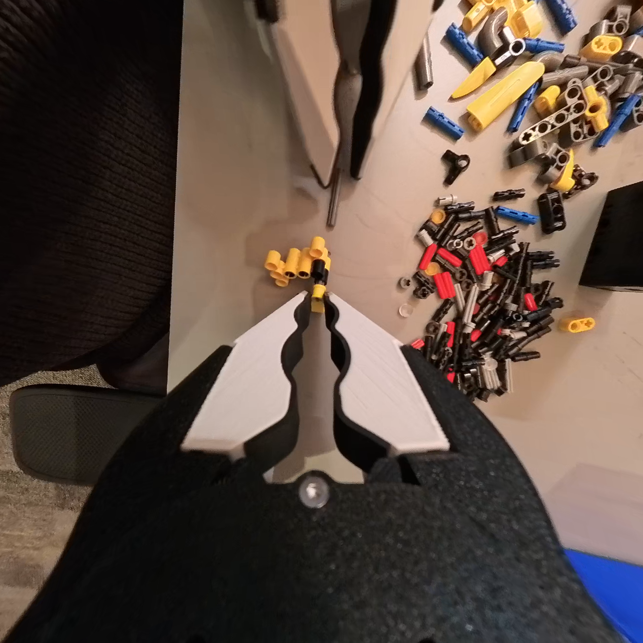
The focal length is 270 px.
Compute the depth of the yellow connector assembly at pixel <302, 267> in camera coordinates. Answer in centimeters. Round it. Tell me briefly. Along the camera's viewing axis, the yellow connector assembly at pixel <302, 267> is 14 cm out.
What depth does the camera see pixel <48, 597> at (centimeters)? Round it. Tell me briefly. In this image, the depth of pixel <48, 597> is roughly 4 cm.
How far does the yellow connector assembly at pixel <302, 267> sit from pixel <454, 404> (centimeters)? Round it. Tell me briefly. Pixel <454, 404> and the yellow connector assembly at pixel <302, 267> sit about 10 cm from each other.
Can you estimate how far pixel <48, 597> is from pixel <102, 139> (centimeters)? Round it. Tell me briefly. Pixel <102, 139> and pixel <48, 597> sit about 18 cm from each other.
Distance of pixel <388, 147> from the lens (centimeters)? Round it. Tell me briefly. The distance from the camera to pixel <388, 147> is 16 cm.
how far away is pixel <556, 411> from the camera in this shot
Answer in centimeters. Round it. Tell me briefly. Relative to the camera, pixel <556, 411> sits at a depth of 18 cm.
